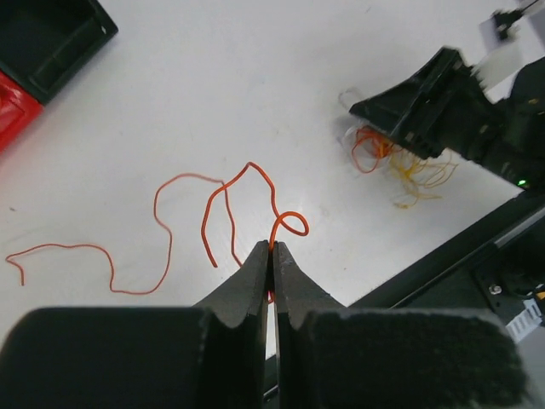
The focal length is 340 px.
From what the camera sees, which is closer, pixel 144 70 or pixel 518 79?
pixel 518 79

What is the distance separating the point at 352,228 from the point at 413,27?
0.330m

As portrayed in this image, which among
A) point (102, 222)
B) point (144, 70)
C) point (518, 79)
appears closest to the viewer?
point (518, 79)

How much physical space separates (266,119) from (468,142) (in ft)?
0.753

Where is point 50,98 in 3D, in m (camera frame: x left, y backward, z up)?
(0.232, -0.341, 0.115)

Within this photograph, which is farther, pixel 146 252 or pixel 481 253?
pixel 481 253

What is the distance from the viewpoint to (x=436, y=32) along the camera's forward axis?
512mm

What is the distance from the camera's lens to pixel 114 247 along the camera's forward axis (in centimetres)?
35.9

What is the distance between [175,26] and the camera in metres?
0.416

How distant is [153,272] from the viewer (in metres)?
0.364

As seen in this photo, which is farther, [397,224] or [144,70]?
[397,224]

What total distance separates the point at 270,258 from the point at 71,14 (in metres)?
0.420

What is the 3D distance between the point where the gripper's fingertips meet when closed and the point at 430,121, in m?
0.262

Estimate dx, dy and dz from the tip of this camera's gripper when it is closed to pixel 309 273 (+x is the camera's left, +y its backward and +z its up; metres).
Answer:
(-0.044, -0.255, -0.060)

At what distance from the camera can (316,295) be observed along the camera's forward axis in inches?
3.40

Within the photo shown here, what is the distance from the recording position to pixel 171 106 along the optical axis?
0.398 meters

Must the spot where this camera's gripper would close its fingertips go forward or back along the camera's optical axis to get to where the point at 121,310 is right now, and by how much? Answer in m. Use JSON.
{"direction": "back", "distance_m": 0.116}

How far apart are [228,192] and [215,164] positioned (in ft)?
0.126

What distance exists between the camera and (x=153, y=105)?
0.393 meters

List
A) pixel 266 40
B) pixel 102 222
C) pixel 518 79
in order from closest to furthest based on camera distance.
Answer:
pixel 518 79
pixel 102 222
pixel 266 40

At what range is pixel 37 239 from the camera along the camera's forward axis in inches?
13.48

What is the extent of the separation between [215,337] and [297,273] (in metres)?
0.067

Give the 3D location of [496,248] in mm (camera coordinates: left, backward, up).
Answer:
(-312, -467, -54)

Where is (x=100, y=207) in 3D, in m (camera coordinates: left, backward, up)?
(0.189, -0.362, 0.003)

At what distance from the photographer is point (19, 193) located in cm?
34.5

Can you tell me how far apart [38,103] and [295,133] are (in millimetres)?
283

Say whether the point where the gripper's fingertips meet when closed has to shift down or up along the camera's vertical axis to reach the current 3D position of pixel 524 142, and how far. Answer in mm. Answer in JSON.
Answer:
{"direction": "up", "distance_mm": 72}
